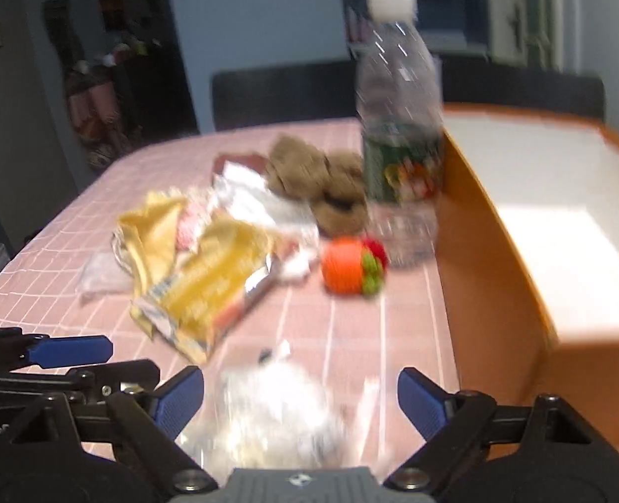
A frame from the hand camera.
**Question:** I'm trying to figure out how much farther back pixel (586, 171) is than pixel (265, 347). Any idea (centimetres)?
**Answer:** 6.5 centimetres

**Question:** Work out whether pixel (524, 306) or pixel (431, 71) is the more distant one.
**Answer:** Pixel (431, 71)

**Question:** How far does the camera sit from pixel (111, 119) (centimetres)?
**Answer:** 245.3 centimetres

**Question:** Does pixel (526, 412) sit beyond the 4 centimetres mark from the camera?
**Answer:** Yes

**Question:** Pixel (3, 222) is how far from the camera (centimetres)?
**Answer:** 171.7 centimetres

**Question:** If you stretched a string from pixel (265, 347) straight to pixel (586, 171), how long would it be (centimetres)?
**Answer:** 38.1 centimetres

